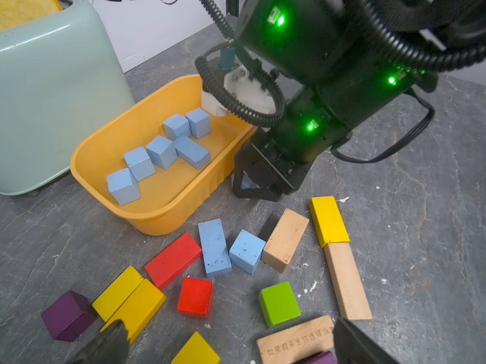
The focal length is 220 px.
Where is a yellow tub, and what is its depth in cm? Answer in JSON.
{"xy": [154, 219], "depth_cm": 23.1}
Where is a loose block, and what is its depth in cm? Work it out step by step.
Pixel: (194, 296)
Opposite edges: (180, 295), (213, 301)
Apparent size = sqrt((213 - 180)^2 + (301 - 295)^2) = 34 px
Physical size: about 3.2 cm
Distance from the camera = focal length * physical size / apparent size = 220 * 3.2 / 34 = 20.7 cm
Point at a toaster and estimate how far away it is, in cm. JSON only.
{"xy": [18, 102], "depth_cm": 24.5}
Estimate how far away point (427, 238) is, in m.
0.269
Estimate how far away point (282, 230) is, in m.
0.247
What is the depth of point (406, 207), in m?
0.294
